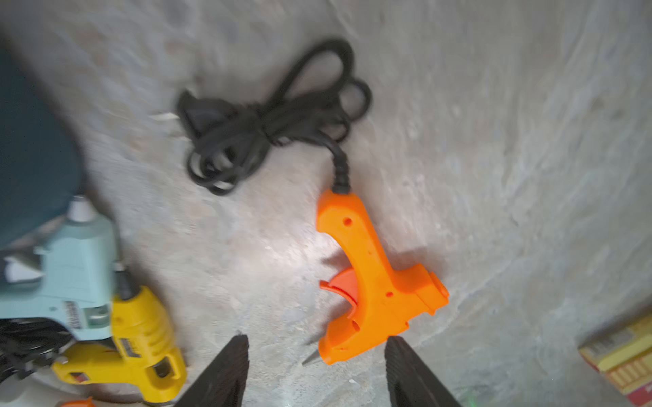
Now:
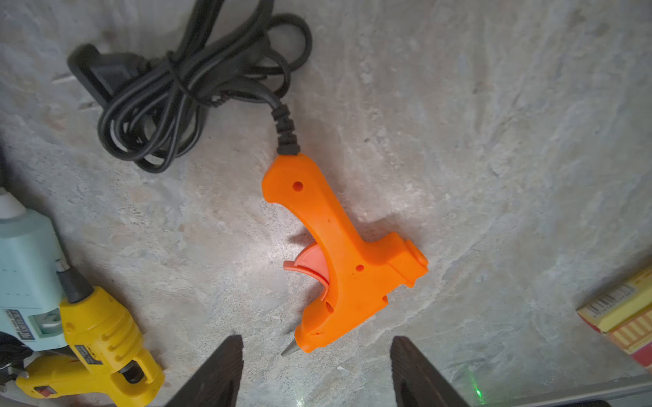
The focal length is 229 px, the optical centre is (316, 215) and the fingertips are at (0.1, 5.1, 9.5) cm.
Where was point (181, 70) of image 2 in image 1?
[264, 120]
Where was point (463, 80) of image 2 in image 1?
[495, 143]
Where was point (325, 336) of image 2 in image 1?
[348, 351]
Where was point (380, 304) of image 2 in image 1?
[401, 327]
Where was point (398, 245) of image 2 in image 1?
[425, 277]
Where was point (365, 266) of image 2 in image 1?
[394, 293]
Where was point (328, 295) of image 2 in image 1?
[355, 315]
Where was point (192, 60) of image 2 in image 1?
[274, 112]
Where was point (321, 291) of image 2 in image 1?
[347, 310]
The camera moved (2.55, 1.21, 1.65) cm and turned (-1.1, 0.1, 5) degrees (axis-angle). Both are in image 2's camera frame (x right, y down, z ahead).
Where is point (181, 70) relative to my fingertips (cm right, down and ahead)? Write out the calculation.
Same point in image 1: (264, 120)
Lens distortion: small
Without the rotation = (264, 120) rotated by (1.1, -0.1, -5) degrees = (255, 120)
Disparity in x = 255 - 181 = 74 px
Pixels from centre = 255 - 316 = -61 px
Depth = (focal length * move right - pixels from centre * move ahead) / disparity = (229 * 2.55 - (-61) * 1.65) / 74 = (583.95 - (-100.65)) / 74 = 684.6 / 74 = 9.3 cm
Right of the camera ≈ -5.5 cm
Down from the camera ≈ -5.5 cm
Offset = (right, down, depth) - fingertips = (-5.5, -5.5, 9.3) - (0.1, 5.1, 9.5) = (-5.6, -10.6, -0.2) cm
Would the fingertips close on that exact spot? no
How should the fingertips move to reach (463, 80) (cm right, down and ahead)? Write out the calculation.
Same point in image 1: (495, 143)
Lens distortion: small, but non-square pixels can throw off triangulation
Estimated depth ≈ 11.0 cm
Right of the camera ≈ 7.1 cm
Down from the camera ≈ -6.1 cm
Offset = (right, down, depth) - fingertips = (7.1, -6.1, 11.0) - (0.1, 5.1, 9.5) = (7.0, -11.2, 1.5) cm
Would the fingertips close on that exact spot? no
